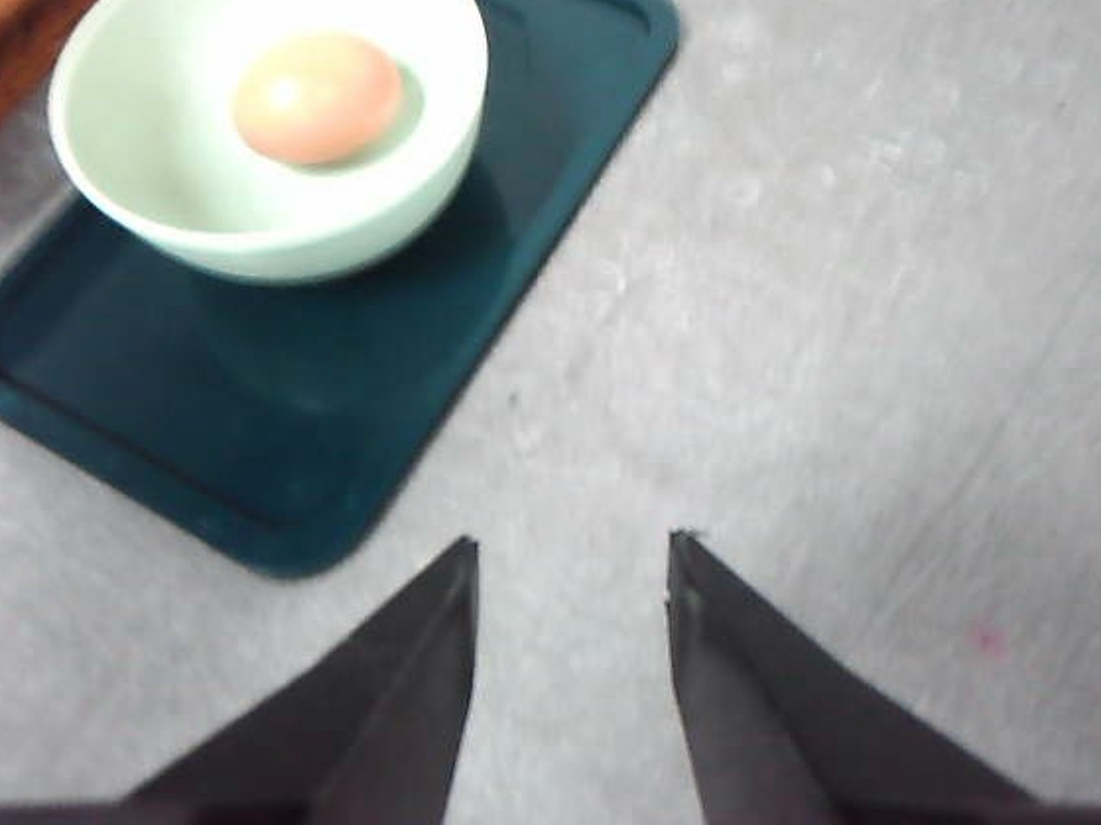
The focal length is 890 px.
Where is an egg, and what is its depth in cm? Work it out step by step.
Pixel: (318, 99)
Endpoints: (241, 137), (392, 61)
Apparent span = √((392 - 241)² + (137 - 61)²) = 169 px
True span ≈ 5.8 cm
Depth = focal length · true span / apparent span = 890 · 5.8 / 169 = 30.5 cm
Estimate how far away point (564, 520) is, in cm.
27.7
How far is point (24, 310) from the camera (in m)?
0.309
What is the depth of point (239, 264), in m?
0.266
